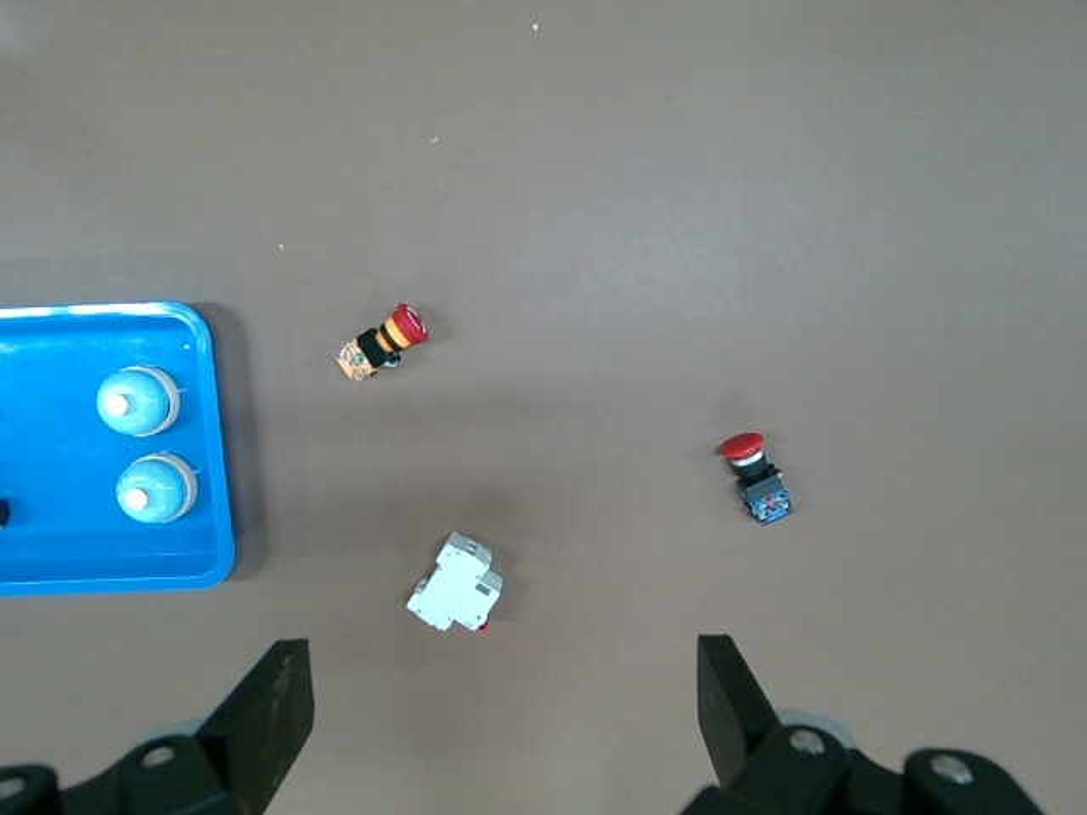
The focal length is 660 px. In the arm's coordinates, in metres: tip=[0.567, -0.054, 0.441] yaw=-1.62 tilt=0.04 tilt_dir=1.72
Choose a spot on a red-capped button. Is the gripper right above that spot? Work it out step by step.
Red-capped button: pixel (744, 445)
Spot straight below the gripper: (548, 415)
Offset right in the image ~ 0.170 m
Offset up in the image ~ -0.023 m
Image right, in the arm's axes = (cos(yaw), sin(yaw)) = (cos(-1.62), sin(-1.62)) = (-0.049, -0.999)
Image up, in the arm's axes = (-sin(yaw), cos(yaw)) = (0.999, -0.049)
Move = offset right * image right + offset up * image up = 0.170 * (-0.049, -0.999) + (-0.023) * (0.999, -0.049) = (-0.031, -0.169) m
Goal = tip + move = (0.567, -0.054) + (-0.031, -0.169) = (0.536, -0.223) m
Length of the move = sqrt((-0.031)**2 + (-0.169)**2) = 0.172 m
Lined up (within 0.02 m)? 0.172 >= 0.02, so no
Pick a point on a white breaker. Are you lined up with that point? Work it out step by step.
White breaker: pixel (462, 590)
Spot straight below the gripper: (548, 415)
Offset right in the image ~ -0.079 m
Offset up in the image ~ -0.154 m
Image right, in the arm's axes = (cos(yaw), sin(yaw)) = (cos(-1.62), sin(-1.62)) = (-0.049, -0.999)
Image up, in the arm's axes = (-sin(yaw), cos(yaw)) = (0.999, -0.049)
Move = offset right * image right + offset up * image up = -0.079 * (-0.049, -0.999) + (-0.154) * (0.999, -0.049) = (-0.150, 0.086) m
Goal = tip + move = (0.567, -0.054) + (-0.150, 0.086) = (0.417, 0.032) m
Length of the move = sqrt((-0.150)**2 + 0.086**2) = 0.173 m
Lined up (within 0.02 m)? 0.173 >= 0.02, so no
